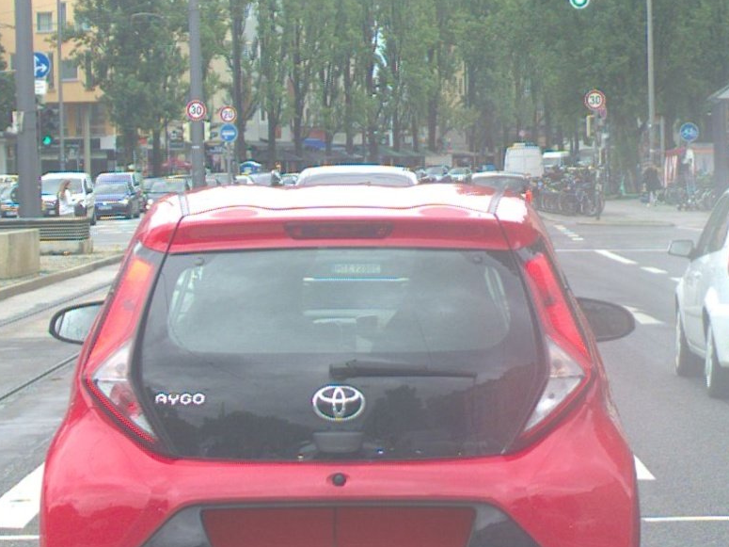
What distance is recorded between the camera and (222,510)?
8.13 m

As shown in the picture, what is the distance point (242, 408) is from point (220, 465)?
162 mm

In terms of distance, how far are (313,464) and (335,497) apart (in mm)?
100

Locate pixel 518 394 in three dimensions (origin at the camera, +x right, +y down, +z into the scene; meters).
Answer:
(0.40, 0.31, 8.28)

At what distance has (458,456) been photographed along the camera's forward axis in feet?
26.7

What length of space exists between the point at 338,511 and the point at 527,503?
18.8 inches

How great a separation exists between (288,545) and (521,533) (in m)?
0.58

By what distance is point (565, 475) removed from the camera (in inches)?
322

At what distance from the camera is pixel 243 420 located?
8140 mm

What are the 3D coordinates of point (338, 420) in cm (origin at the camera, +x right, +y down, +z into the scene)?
(-7, 37, 815)

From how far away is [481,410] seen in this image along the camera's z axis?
818 cm

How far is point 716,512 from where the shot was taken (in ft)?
47.2

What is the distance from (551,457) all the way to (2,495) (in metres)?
7.25

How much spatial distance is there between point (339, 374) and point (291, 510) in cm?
36

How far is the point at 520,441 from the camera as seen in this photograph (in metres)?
8.18

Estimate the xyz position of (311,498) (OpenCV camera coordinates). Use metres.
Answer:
(-0.13, 0.56, 8.15)

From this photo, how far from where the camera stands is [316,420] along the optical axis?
8177 millimetres

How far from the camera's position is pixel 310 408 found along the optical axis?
812 centimetres
